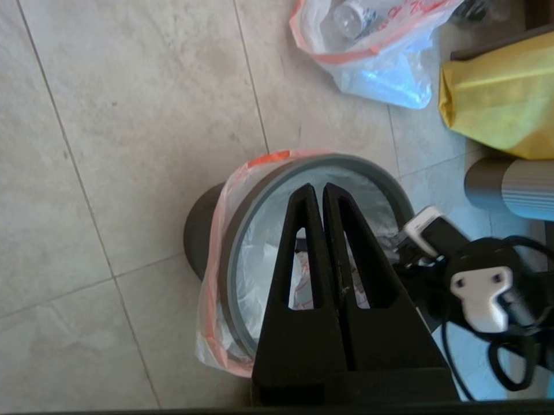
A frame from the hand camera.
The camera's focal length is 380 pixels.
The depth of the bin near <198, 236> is 0.582 m.
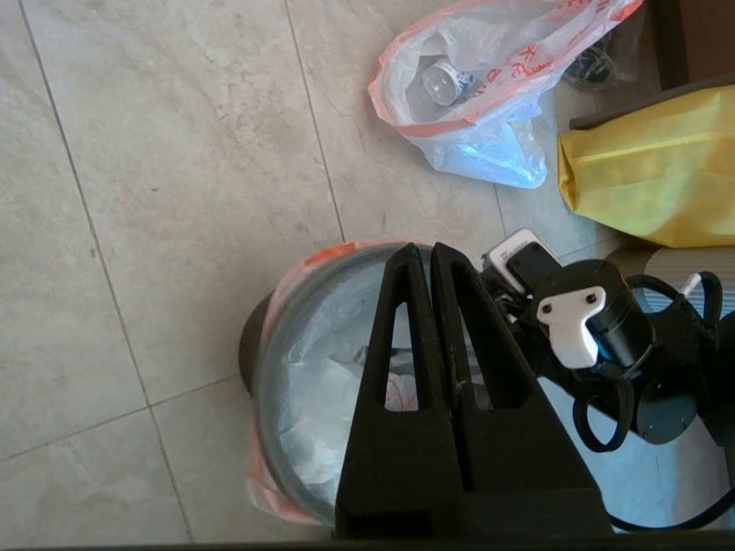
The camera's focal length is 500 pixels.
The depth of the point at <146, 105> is 0.623 m.
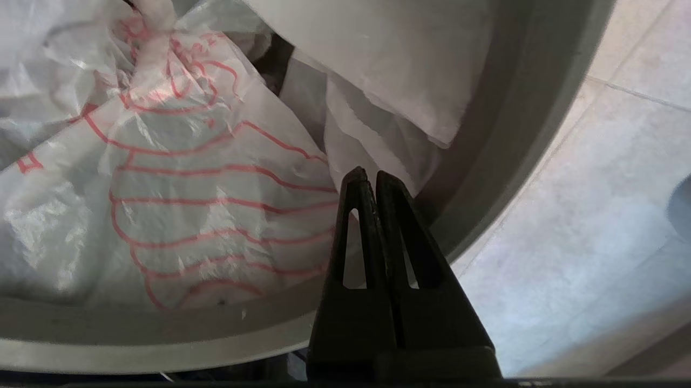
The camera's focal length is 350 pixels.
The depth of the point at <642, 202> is 0.492 m.
